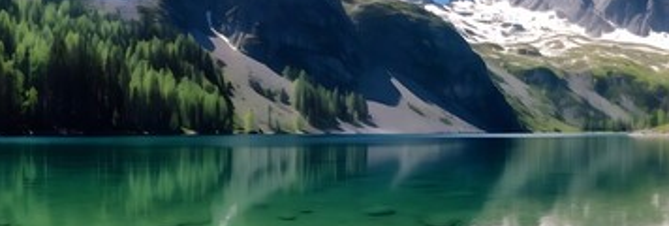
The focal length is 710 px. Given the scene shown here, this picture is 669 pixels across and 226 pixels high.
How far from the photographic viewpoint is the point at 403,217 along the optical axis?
3066 cm

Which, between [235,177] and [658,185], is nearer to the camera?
[658,185]

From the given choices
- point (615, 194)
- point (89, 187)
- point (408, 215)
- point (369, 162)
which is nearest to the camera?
point (408, 215)

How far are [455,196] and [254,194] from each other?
38.0ft

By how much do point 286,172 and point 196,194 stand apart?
67.6 ft

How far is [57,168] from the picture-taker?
64759 millimetres

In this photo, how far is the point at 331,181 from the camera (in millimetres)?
51791

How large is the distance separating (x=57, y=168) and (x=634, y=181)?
4754 cm

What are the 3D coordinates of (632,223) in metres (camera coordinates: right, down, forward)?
(12.05, 4.46, 27.06)

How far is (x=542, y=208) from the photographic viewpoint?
3329 cm

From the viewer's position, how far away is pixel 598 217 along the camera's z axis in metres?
29.1

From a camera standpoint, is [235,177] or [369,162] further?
[369,162]

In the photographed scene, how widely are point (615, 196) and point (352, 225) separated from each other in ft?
56.3

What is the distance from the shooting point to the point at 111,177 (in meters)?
54.5

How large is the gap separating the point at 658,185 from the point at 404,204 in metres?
18.6

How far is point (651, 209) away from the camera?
30835 mm

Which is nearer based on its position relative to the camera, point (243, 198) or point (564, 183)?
point (243, 198)

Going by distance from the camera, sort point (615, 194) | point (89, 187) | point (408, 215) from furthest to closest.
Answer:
point (89, 187) → point (615, 194) → point (408, 215)

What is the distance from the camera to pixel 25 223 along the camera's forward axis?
1187 inches

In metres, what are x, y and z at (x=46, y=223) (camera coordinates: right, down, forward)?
(-11.23, 4.39, 30.33)

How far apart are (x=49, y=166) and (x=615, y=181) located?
1911 inches

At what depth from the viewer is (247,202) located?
3772 centimetres

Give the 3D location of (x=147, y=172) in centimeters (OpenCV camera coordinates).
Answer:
(-1467, 478, 6006)
